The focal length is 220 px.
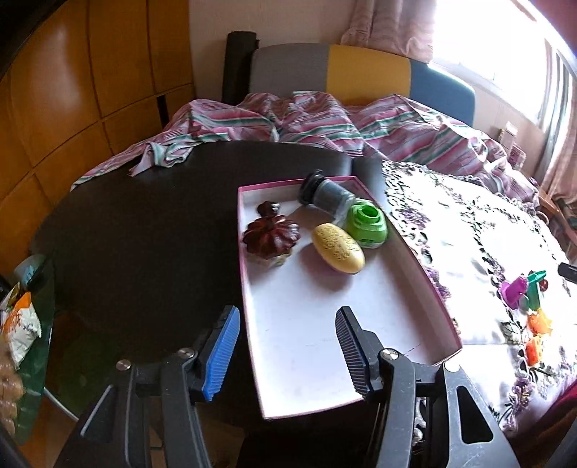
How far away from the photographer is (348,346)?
0.089 metres

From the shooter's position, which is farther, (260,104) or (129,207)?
(260,104)

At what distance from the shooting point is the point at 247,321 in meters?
0.179

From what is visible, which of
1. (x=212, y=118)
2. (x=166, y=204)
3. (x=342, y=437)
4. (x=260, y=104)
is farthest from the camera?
(x=260, y=104)

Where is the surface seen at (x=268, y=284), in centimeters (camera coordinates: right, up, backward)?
(-1.9, -3.5, -23.8)

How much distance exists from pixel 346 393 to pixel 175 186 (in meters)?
0.447

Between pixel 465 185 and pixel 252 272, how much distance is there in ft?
1.914

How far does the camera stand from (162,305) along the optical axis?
224 millimetres

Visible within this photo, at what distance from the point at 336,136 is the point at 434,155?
1.066ft

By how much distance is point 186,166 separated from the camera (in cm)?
45.8

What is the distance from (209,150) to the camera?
513 millimetres

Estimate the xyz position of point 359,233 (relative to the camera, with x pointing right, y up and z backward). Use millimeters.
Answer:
(86, 23, -251)

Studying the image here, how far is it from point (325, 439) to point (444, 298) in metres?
0.208

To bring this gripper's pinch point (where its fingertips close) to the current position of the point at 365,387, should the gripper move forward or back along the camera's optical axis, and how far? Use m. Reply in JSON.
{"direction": "back", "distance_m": 0.067}

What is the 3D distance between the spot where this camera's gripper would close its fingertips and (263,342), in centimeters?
8.3

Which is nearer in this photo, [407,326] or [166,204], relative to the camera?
[407,326]

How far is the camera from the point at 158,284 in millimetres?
242

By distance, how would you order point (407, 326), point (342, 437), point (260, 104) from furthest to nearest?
point (260, 104)
point (407, 326)
point (342, 437)

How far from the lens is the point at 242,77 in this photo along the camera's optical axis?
2.788 feet

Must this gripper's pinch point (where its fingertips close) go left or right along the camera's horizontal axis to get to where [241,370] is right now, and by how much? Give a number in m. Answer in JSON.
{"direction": "left", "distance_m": 0.041}

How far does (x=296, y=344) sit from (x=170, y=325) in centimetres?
13.5

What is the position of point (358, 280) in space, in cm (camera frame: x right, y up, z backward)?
(8.0, -3.2, -23.9)

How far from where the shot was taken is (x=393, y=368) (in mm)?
64

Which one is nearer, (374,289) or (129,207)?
(374,289)

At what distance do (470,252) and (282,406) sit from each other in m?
0.356

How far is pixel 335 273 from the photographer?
0.808 feet

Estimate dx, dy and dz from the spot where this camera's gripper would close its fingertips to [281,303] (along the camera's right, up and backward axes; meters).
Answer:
(-0.005, -0.017, -0.092)
